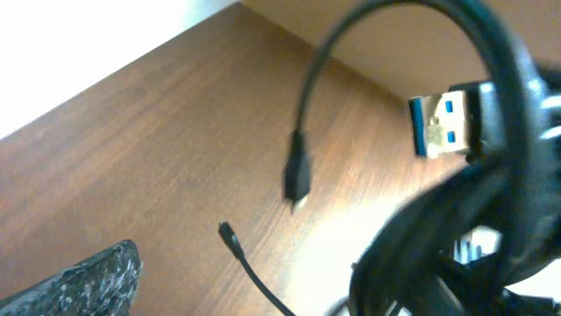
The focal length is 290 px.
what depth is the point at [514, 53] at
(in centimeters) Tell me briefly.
Roughly 7.1cm from the viewpoint.
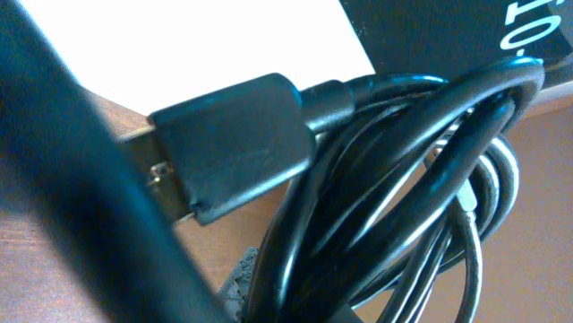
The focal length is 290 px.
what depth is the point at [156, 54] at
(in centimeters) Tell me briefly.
Roughly 41.4cm from the viewpoint.
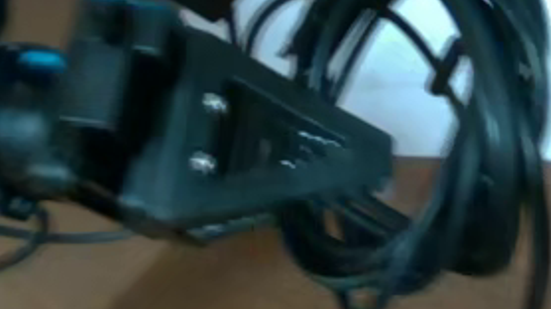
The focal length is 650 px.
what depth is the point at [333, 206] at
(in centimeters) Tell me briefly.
Roughly 22.9cm from the viewpoint.
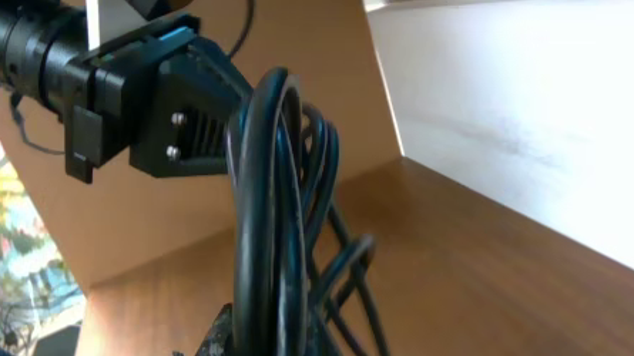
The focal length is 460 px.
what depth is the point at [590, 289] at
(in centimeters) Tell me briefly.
Roughly 63.9cm from the viewpoint.
